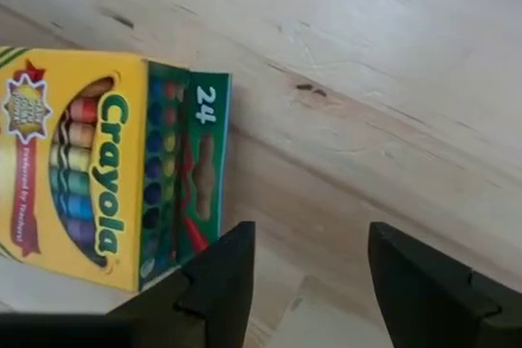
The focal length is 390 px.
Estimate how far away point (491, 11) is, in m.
0.117
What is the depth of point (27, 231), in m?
0.128
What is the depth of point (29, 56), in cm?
12.0
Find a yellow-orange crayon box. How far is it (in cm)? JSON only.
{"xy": [71, 162], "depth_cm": 11.9}
